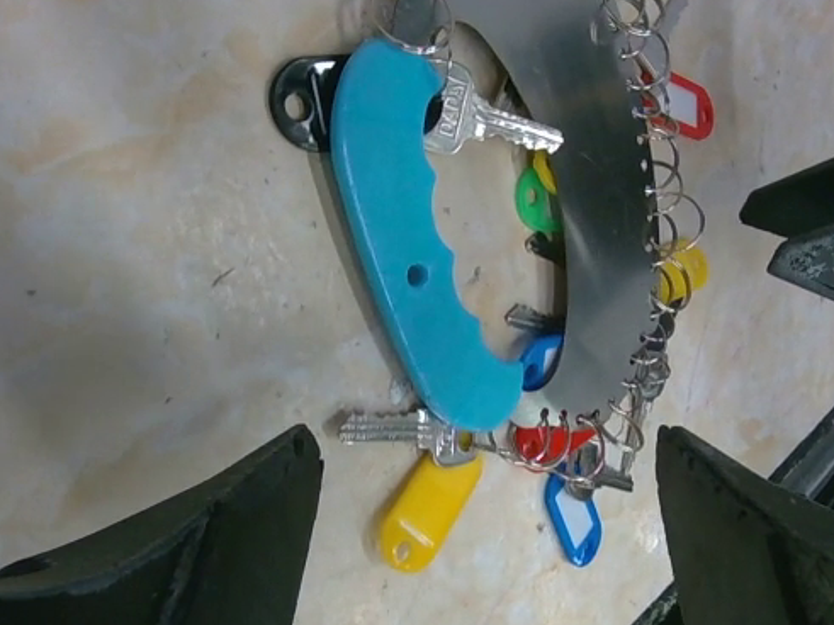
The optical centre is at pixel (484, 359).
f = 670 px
Question: How far is the blue handle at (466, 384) from the fingertips along the camera's axes (x right, y down, z forward)? Express x, y, z in cm as the signed offset from the fingertips to it.
Answer: (-0.6, -1.2, 5.0)

Question: What is the position of the yellow tag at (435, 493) expressed in the camera frame? Axes: x right, y down, z forward. Answer in cm.
Answer: (-1.5, 4.1, 20.3)

